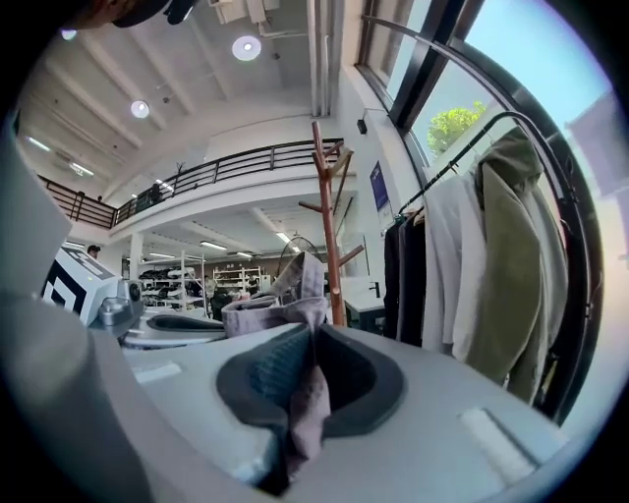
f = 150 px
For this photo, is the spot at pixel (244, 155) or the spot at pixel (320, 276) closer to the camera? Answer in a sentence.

Of the spot at pixel (244, 155) and the spot at pixel (320, 276), the shallower in depth is the spot at pixel (320, 276).

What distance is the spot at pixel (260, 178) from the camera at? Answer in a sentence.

The camera is separated from the spot at pixel (260, 178) by 2.21 m.

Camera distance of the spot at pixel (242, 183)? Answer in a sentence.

From the lens, the spot at pixel (242, 183) is about 2.21 m away.

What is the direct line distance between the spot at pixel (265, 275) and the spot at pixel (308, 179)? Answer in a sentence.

In the real scene, the spot at pixel (265, 275) and the spot at pixel (308, 179) are separated by 3.40 m, point to point.

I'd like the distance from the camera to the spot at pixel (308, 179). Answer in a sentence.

The distance from the camera to the spot at pixel (308, 179) comes out to 2.23 m.

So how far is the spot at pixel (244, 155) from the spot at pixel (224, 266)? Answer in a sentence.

The estimated distance from the spot at pixel (224, 266) to the spot at pixel (244, 155) is 3.60 m.

